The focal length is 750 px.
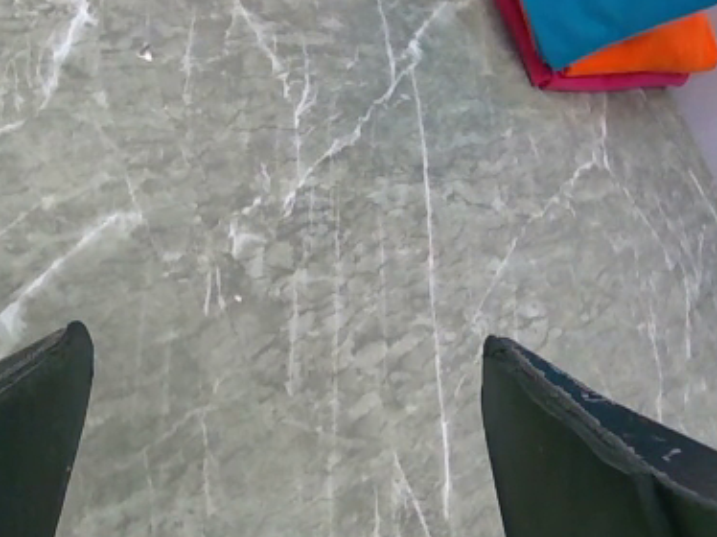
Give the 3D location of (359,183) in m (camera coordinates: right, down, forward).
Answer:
(0.000, -0.057, 0.500)

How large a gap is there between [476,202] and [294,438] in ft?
0.804

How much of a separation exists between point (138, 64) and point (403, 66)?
21.9 cm

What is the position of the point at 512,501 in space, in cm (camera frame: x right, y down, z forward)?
(2.6, 3.9, 12.9)

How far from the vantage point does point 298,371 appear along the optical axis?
16.46 inches

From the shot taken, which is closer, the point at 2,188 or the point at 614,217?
the point at 2,188

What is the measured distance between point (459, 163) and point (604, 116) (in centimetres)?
22.8

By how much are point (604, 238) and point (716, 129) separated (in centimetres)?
26.6

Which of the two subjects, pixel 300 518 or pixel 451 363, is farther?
pixel 451 363

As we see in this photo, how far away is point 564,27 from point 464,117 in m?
0.115

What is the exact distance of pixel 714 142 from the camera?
0.807 metres

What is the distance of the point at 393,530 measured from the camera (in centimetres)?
41.4

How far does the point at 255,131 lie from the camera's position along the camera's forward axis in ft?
1.532

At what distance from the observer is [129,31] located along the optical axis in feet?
1.443

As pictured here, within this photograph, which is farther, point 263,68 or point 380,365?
point 263,68

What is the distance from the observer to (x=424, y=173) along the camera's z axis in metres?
0.541

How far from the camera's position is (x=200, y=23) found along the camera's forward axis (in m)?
0.475

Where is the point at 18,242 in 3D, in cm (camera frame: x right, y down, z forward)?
(-16.5, -1.2, 35.4)

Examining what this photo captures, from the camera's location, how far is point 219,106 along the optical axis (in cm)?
45.8

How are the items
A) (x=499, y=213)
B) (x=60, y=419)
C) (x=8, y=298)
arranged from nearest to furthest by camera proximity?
(x=60, y=419) < (x=8, y=298) < (x=499, y=213)

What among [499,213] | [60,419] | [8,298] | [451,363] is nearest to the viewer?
[60,419]

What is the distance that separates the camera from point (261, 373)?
40.4 centimetres

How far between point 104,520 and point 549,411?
279 mm
